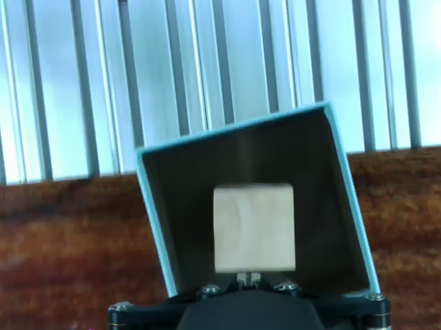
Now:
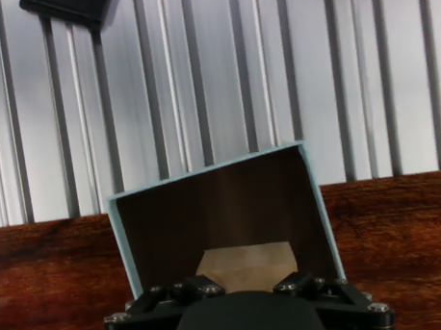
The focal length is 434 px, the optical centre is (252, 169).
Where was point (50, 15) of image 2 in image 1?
out of view
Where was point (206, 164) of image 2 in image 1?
[227, 124]
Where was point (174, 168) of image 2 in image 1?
[195, 131]
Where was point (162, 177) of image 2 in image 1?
[183, 139]
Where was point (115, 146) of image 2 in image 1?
[137, 107]
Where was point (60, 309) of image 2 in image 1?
[75, 267]
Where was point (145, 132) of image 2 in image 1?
[168, 93]
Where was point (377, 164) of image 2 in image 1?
[397, 134]
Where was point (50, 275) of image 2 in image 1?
[67, 233]
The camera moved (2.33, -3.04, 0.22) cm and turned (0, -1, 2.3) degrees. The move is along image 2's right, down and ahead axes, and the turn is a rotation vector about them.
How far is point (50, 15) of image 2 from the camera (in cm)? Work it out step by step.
Same point in image 1: out of view, so can't triangulate
Estimated depth ≈ 36.2 cm
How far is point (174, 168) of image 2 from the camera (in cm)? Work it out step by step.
Same point in image 1: (195, 131)
Lens distortion: small
With the camera's turn undone = (195, 131) rotated by (0, 1, -2.3) degrees = (201, 133)
Parallax in y = 133 − 168 = -35 px
Pixels from centre = 133 − 169 = -36 px
Depth = (focal length × move down − pixels from centre × move ahead) ÷ parallax = (434 × (-3.04) − (-36) × 0.22) ÷ (-35) = (-1319.36 − (-7.92)) ÷ (-35) = -1311.44 ÷ (-35) = 37.5 cm
